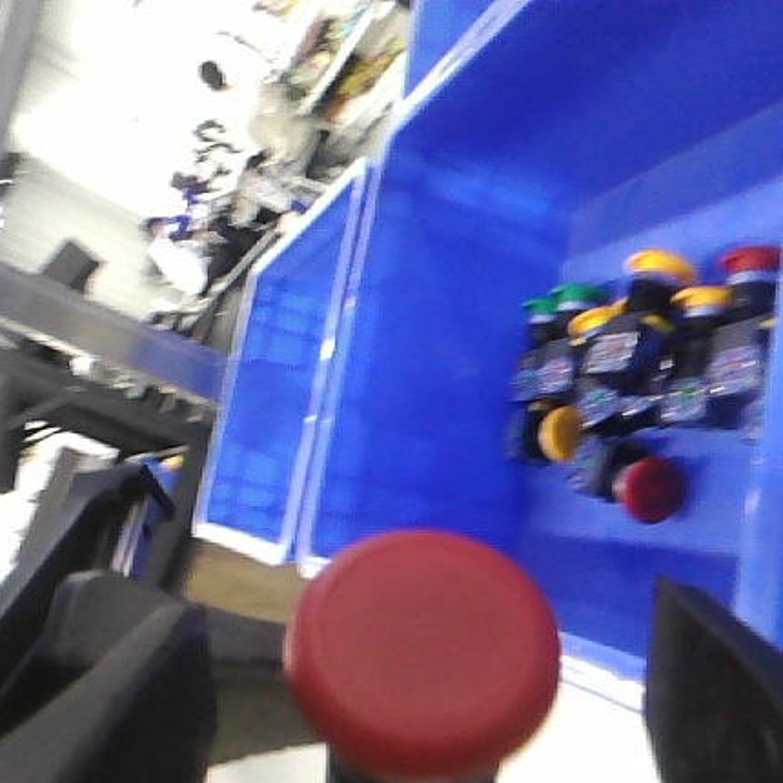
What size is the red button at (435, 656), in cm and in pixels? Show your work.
Actual span ≈ 3.6 cm
Endpoints: (284, 656), (558, 656)
Span in the image = 558 − 284 = 274 px
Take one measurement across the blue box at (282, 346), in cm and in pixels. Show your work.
Actual span ≈ 32.8 cm
Endpoints: (240, 550), (312, 206)
Span in the image = √((312 − 240)² + (550 − 206)²) = 351 px
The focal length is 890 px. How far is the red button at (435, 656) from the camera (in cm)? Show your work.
Depth = focal length × actual span ÷ span in the image = 890 × 3.6 ÷ 274 = 11.7 cm
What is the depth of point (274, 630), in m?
0.174
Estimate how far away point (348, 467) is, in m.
0.614
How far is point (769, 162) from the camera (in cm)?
50.8
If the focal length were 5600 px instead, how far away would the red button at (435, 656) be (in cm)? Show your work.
Depth = focal length × actual span ÷ span in the image = 5600 × 3.6 ÷ 274 = 73.6 cm
